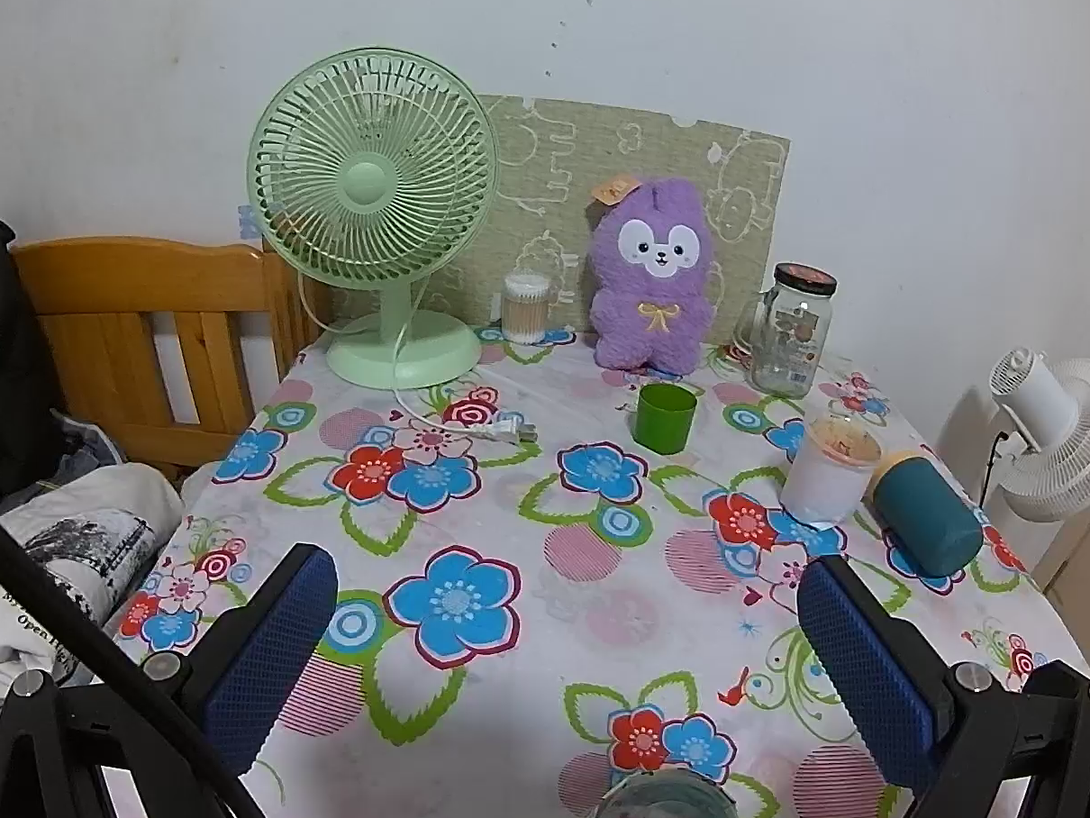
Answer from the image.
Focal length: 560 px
### To back away from the pale green desk fan, should the gripper move toward the right or left side of the image?
a. left
b. right
b

### With image x growing to the right, if the target is the purple plush toy and the gripper is at the pale green desk fan, is the error (target x minus gripper x) positive or negative?
a. negative
b. positive
b

### Would you be wrong to say the small container at <791, 326> is in neither the centre nor the right of the picture?
a. no
b. yes
b

### Which vertical line of a 3x3 composition grid lies farther from the small container at <791, 326>: left or right?
a. right
b. left
b

